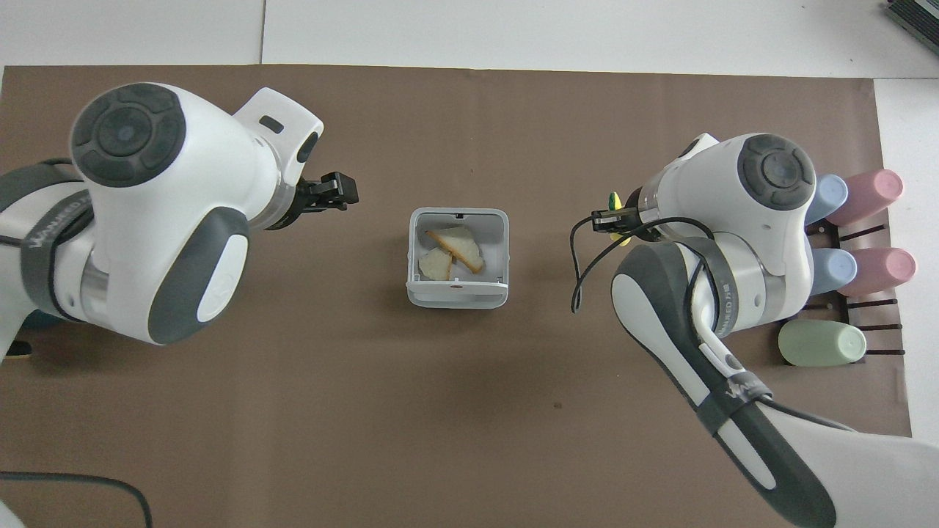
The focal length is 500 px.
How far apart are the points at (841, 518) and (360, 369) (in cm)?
67.2
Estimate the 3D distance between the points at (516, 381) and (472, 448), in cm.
13.3
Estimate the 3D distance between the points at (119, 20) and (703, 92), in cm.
109.7
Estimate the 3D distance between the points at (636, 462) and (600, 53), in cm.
73.1
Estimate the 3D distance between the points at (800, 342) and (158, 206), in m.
0.889
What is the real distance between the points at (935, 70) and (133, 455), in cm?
156.8
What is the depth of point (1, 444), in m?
0.820
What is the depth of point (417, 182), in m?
0.898
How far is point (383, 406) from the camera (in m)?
0.848
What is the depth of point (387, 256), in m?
0.883
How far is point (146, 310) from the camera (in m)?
0.340
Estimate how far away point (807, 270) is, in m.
0.453
